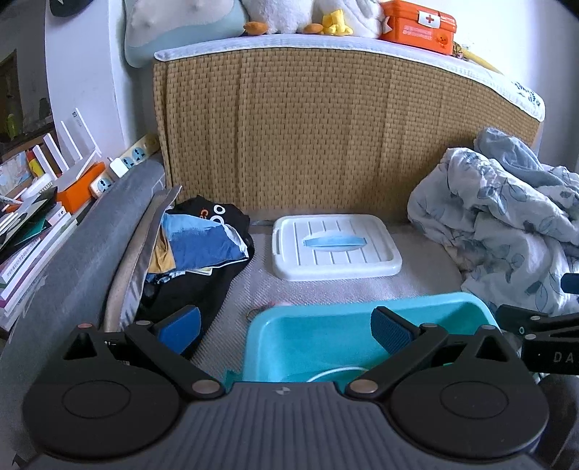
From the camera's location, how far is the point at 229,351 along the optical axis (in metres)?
0.379

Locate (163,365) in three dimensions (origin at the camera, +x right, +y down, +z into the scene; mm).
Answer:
(-35, 35, 66)

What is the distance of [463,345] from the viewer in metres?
0.074

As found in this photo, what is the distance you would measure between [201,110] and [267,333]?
0.505 meters

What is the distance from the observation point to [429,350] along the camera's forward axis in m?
0.073

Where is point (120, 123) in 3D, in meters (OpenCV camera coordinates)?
(-0.425, -0.307, 0.550)

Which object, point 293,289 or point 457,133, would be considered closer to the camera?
point 293,289

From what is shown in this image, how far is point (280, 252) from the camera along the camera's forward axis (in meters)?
0.536

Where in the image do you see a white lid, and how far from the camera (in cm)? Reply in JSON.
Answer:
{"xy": [334, 245], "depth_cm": 56.2}

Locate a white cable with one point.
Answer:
[348,368]

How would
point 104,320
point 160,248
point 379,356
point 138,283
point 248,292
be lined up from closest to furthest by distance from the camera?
1. point 379,356
2. point 104,320
3. point 138,283
4. point 160,248
5. point 248,292

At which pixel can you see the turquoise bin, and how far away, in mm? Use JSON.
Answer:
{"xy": [325, 333], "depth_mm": 262}

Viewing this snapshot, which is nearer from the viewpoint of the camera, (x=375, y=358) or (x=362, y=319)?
(x=362, y=319)

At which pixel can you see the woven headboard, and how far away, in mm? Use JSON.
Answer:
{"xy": [325, 138], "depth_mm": 580}

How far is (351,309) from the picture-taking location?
0.819 ft

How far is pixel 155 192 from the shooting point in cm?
52.8

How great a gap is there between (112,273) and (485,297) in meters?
0.658

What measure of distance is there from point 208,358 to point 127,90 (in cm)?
68.5

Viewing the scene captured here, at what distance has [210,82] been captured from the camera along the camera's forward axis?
495 millimetres

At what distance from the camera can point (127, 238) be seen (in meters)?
0.422

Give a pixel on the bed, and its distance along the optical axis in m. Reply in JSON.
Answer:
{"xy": [325, 285], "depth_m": 0.490}

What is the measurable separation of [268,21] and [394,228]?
0.595 meters
